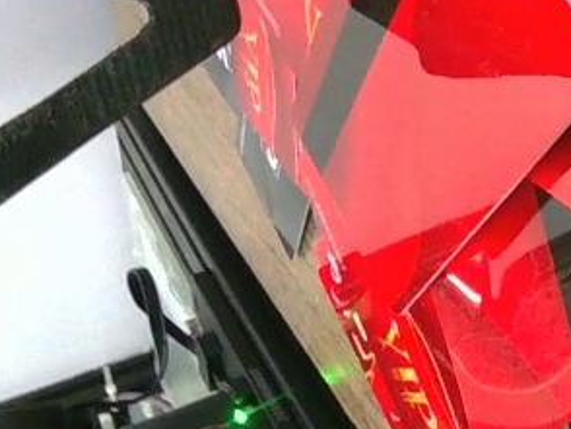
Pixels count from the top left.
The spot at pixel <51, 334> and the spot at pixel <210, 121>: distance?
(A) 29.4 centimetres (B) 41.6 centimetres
B
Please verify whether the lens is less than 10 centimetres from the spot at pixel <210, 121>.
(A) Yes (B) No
B
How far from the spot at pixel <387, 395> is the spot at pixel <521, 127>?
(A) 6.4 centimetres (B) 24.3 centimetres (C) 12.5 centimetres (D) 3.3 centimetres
C
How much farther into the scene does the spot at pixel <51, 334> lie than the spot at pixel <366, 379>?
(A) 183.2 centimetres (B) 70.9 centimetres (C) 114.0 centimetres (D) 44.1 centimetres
D
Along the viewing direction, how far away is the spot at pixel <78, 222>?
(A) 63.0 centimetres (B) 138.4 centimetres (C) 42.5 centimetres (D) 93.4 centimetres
A
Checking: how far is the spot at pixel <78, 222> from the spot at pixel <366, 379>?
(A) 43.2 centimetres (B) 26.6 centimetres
A
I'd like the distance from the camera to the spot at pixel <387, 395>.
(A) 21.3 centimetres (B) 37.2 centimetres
A
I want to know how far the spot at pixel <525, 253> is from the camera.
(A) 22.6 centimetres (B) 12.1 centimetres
B
